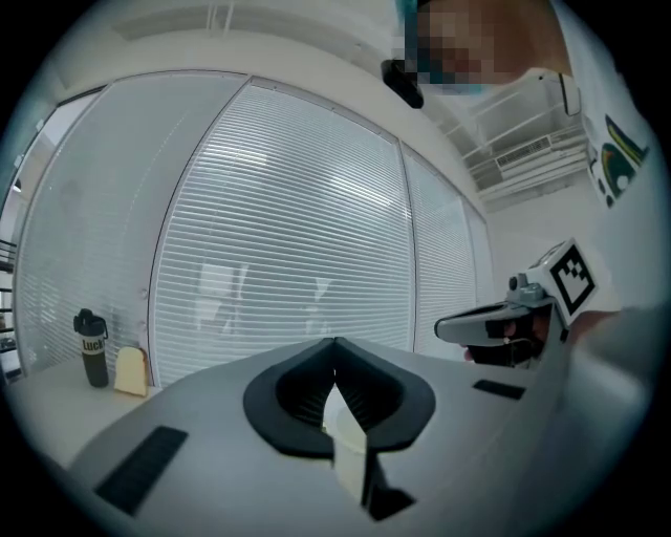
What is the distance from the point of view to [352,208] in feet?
2.19

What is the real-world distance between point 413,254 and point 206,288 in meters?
0.90

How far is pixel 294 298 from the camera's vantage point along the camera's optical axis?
19.97 inches

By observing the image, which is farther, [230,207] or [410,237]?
[410,237]

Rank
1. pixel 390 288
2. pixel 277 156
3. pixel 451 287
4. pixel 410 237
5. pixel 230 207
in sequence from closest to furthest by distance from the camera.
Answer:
pixel 230 207, pixel 277 156, pixel 390 288, pixel 410 237, pixel 451 287

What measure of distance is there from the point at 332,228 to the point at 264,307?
381 mm

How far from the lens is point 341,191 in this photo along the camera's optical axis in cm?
65.6

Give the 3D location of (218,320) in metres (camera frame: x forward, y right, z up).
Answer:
(0.387, -0.338, -0.162)

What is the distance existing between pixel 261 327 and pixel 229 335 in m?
0.10

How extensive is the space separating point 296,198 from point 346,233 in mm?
239

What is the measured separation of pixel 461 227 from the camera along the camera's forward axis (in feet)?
4.01

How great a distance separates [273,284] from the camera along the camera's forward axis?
0.48 m

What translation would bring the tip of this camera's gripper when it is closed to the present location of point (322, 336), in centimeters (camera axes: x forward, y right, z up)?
(42.1, -5.0, -19.9)

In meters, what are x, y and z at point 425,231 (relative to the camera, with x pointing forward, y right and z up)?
(0.874, 0.552, 0.206)

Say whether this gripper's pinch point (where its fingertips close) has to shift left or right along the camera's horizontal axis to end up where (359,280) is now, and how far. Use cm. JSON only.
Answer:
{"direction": "right", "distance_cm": 9.2}

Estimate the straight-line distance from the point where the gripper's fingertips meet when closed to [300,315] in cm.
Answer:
43.3

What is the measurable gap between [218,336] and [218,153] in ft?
2.06

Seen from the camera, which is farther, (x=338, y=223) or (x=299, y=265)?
(x=338, y=223)

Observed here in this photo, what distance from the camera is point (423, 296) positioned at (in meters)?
0.77

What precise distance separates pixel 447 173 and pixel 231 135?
1836mm

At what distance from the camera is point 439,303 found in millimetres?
845

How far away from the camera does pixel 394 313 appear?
69.3cm

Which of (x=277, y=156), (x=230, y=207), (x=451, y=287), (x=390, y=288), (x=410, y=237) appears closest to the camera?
(x=230, y=207)

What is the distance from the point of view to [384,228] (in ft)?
2.40

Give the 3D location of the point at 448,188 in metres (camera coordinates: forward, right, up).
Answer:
(1.236, 1.092, 0.739)

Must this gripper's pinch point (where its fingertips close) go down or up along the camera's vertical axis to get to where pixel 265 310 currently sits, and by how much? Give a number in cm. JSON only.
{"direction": "down", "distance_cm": 9.0}

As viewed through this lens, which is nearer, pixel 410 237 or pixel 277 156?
pixel 277 156
